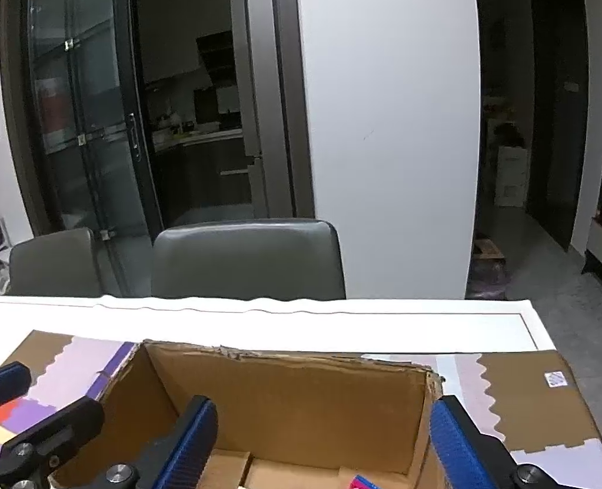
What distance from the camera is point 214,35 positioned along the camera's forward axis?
9.757 ft

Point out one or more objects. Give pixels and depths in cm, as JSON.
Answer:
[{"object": "cardboard box", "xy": [294, 384], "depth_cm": 24.7}]

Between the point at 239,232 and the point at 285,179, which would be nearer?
the point at 239,232

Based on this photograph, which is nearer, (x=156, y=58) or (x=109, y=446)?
(x=109, y=446)

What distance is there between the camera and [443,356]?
427mm

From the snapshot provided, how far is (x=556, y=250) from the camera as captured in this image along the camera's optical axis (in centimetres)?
219.0

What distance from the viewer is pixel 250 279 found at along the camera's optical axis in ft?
2.081

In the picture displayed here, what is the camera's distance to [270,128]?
1.384 meters

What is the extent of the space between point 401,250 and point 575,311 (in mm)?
1156

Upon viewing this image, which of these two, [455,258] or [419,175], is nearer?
[419,175]

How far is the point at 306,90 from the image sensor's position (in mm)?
1152

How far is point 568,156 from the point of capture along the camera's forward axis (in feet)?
6.968

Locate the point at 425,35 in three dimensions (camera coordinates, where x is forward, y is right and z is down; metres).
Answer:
(0.997, 0.385, -0.703)

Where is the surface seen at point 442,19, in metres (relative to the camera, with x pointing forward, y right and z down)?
(0.961, 0.436, -0.761)

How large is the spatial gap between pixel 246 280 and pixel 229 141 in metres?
2.907

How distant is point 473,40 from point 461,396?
1.124 meters

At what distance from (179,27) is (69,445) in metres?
3.806

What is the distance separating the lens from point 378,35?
1.030m
